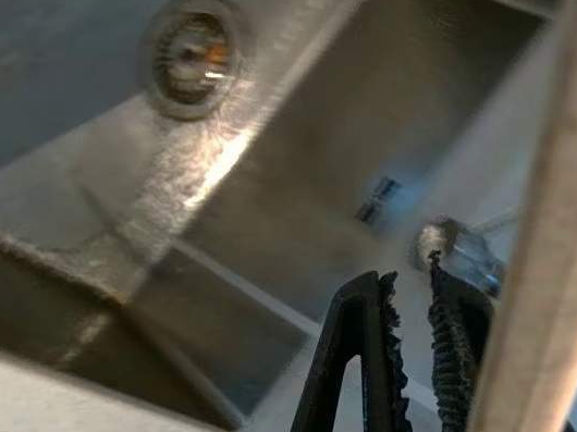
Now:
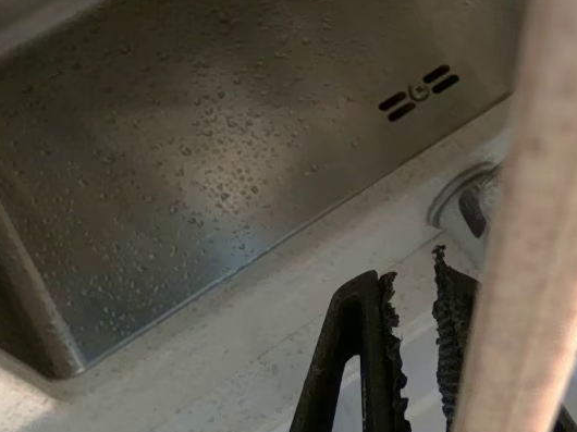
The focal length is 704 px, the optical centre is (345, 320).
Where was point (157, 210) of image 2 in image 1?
[260, 323]
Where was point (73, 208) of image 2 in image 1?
[216, 339]
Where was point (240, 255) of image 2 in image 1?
[311, 332]
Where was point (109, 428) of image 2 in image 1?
out of view
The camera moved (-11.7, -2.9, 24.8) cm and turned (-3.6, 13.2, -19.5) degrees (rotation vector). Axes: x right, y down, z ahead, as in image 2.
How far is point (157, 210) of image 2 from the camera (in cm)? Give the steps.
Same point in image 1: (260, 323)
Lens distortion: small
Without the rotation = (260, 323) rotated by (3.6, -13.2, 19.5) degrees = (102, 219)
Parallax in x = 102 - 157 = -55 px
Pixels from centre = 102 - 345 = -243 px
Depth = (focal length * move right - pixels from centre * move ahead) / parallax = (704 * (-11.7) - (-243) * 24.8) / (-55) = (-8236.8 - (-6026.4)) / (-55) = -2210.4 / (-55) = 40.2 cm
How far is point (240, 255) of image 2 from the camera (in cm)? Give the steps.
Same point in image 1: (311, 332)
Lens distortion: small
Without the rotation = (311, 332) rotated by (3.6, -13.2, 19.5) degrees = (152, 247)
Parallax in x = 152 - 240 = -88 px
Pixels from centre = 152 - 345 = -193 px
Depth = (focal length * move right - pixels from centre * move ahead) / parallax = (704 * (-11.7) - (-193) * 24.8) / (-88) = (-8236.8 - (-4786.4)) / (-88) = -3450.4 / (-88) = 39.2 cm
